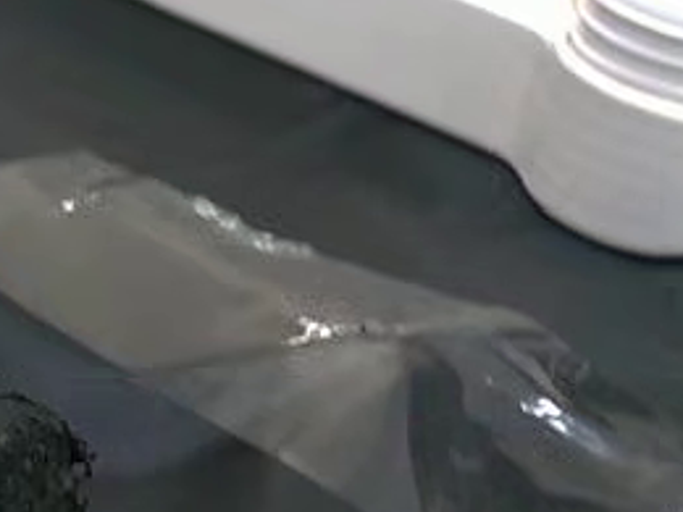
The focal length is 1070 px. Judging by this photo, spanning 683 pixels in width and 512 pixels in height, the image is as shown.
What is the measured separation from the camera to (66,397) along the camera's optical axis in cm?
19.8

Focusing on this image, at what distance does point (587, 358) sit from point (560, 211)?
5.1cm

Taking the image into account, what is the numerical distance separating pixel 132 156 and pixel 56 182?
0.078 feet

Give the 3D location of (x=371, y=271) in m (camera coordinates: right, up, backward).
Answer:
(0.007, -0.004, -0.251)

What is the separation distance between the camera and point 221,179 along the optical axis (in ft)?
0.892

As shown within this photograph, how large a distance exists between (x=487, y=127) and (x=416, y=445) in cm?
12.1

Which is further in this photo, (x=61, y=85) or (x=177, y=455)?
(x=61, y=85)

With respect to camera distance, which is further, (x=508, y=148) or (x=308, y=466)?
(x=508, y=148)

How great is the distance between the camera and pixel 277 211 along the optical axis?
0.266 m

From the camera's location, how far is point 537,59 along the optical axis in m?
0.282

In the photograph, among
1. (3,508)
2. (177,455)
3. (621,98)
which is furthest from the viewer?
(621,98)

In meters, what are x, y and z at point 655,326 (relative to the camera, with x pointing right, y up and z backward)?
(0.075, -0.017, -0.257)

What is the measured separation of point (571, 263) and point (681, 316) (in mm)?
30

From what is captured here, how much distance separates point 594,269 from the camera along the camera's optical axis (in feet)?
0.891

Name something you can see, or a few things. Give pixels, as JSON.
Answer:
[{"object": "clear plastic bag", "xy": [350, 366]}]

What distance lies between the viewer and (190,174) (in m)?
0.271

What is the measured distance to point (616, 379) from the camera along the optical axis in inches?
9.39

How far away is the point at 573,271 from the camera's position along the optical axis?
26.9 centimetres
